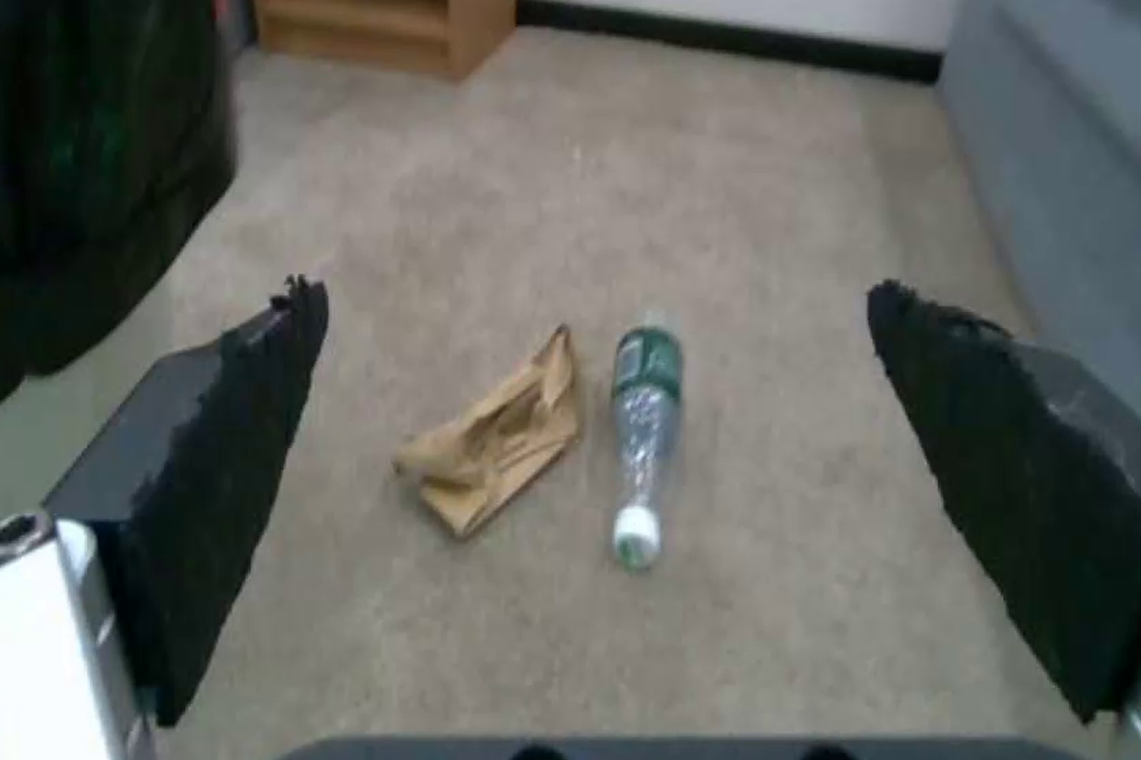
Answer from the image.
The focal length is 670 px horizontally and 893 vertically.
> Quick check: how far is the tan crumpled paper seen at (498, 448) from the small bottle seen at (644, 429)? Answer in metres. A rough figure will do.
That's roughly 0.11 m.
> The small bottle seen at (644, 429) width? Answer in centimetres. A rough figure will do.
Something like 4 cm.
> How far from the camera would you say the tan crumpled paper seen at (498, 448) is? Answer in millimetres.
500 mm.
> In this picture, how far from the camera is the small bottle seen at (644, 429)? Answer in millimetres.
Roughly 504 mm.
